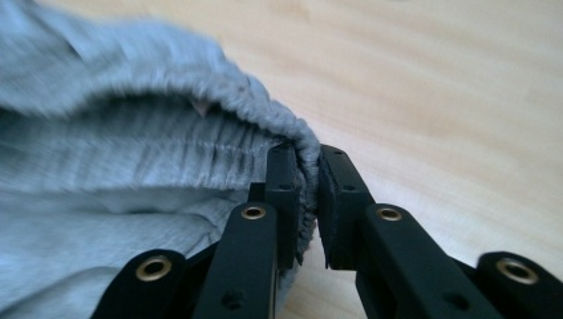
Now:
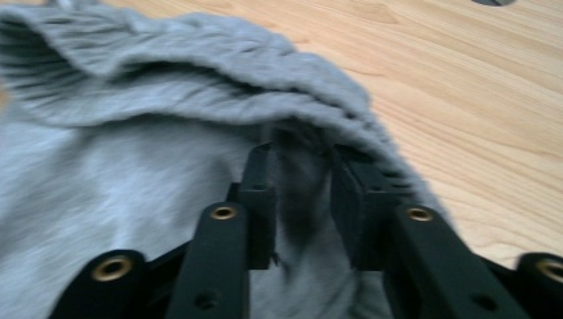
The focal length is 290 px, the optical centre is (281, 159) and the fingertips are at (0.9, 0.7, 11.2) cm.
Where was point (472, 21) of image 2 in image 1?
[377, 14]
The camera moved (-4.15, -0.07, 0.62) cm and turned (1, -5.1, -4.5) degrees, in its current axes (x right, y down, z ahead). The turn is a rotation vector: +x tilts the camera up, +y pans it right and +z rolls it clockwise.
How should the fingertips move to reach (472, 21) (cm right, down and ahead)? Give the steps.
Match in image 1: (377, 14)
Lens distortion: small
Corrected for the turn = (377, 14) rotated by (-1, 5.1, 4.5) degrees = (417, 24)
Disparity in x = 417 - 472 = -55 px
Pixels from centre = 417 - 281 = 136 px
Depth = (focal length * move right - pixels from centre * move ahead) / disparity = (290 * (-4.15) - 136 * 0.62) / (-55) = (-1203.5 - 84.32) / (-55) = -1287.82 / (-55) = 23.4 cm
Right of the camera ~ 15.6 cm
Down from the camera ~ -11.2 cm
From the fingertips = (right, down, depth) - fingertips = (15.6, -11.2, 23.4) - (0.9, 0.7, 11.2) = (14.7, -11.9, 12.2) cm
Between the fingers? no
